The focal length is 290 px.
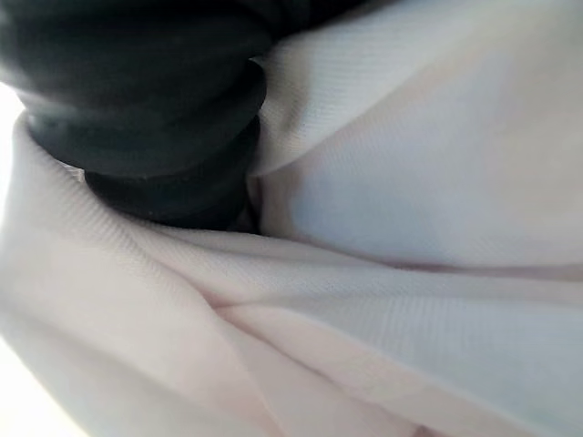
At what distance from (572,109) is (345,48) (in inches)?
1.68

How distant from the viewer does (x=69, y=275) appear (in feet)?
0.192

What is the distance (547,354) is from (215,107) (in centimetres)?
8.1

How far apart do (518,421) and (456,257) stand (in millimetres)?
50

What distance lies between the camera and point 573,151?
2.09 inches

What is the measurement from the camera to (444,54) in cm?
5.0

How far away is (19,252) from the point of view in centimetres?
5.7

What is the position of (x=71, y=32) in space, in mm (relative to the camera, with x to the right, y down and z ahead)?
(-26, -24, 35)

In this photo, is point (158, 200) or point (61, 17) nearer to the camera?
point (61, 17)

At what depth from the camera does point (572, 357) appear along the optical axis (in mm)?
56

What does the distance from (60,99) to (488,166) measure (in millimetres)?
76

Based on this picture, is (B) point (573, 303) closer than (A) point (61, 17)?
No

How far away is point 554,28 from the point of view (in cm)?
4.5

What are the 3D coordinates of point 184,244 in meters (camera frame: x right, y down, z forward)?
(-0.022, 0.003, 0.064)

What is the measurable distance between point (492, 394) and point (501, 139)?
0.061m

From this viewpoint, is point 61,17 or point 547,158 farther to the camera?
point 547,158

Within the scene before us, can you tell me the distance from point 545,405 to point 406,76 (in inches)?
3.18

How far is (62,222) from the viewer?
57 mm

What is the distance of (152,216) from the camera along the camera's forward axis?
2.41 inches

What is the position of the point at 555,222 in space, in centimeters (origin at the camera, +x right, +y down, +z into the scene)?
(5.7, -0.2, 5.8)

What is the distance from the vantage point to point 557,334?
0.188 feet
